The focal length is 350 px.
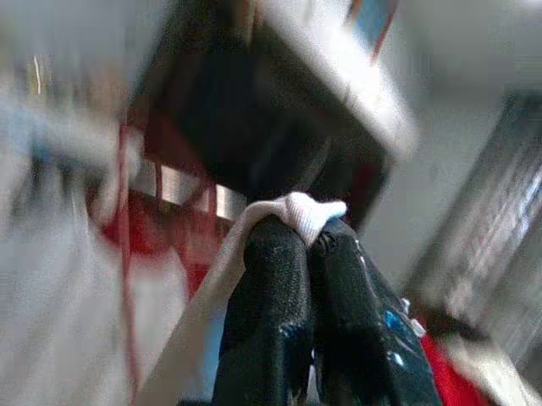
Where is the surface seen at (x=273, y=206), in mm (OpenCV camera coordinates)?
(0, 1, 87)

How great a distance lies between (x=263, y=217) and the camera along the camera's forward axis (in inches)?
3.44

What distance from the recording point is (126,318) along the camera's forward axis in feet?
2.081

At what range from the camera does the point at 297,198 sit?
88 mm

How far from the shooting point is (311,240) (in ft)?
0.261

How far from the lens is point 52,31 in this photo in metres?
0.902

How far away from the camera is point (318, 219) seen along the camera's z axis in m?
0.082

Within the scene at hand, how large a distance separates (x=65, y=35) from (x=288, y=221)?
3.641 ft

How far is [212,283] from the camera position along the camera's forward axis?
9.6cm

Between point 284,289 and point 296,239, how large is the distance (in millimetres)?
15

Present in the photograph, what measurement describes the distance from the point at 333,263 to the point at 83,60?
1.141 m

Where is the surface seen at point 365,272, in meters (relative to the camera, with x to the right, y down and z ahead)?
(0.018, 0.014, 0.067)

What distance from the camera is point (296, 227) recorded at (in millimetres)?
81

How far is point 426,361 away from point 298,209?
0.135 feet

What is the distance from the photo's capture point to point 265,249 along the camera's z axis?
0.230ft

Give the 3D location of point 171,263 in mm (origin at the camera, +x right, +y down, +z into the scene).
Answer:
(-196, 119, 661)
